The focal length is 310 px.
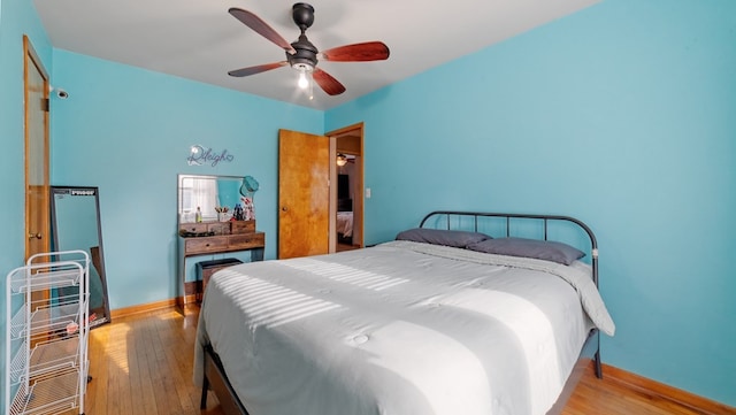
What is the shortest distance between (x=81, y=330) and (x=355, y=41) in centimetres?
270

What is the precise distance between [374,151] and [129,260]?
2928mm

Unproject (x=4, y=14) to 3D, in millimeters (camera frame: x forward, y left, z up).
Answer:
(1563, 1837, 975)

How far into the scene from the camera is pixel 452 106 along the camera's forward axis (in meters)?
3.02

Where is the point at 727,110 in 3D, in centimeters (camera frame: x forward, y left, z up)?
(169, -196, 53)

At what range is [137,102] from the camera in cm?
323

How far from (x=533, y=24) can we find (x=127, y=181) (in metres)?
4.02

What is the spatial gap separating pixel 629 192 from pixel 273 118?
3872 mm

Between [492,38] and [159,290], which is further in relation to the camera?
[159,290]

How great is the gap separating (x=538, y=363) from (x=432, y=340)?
0.50 meters

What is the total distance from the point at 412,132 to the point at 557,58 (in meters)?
1.47

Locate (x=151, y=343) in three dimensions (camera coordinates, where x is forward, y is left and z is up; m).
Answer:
(2.57, 1.80, -1.12)

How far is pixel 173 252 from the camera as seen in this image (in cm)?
349

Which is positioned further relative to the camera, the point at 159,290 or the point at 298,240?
the point at 298,240

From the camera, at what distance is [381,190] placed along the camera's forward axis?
3.82m

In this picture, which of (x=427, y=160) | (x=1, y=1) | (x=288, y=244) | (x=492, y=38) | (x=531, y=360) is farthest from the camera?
(x=288, y=244)

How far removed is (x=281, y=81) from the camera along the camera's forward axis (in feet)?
11.6

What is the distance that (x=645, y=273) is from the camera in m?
1.97

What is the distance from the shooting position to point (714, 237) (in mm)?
1739

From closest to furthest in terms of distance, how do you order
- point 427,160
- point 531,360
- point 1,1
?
point 531,360, point 1,1, point 427,160

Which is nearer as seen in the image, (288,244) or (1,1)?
(1,1)

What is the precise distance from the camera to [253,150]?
13.2 ft

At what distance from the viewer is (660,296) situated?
192 cm
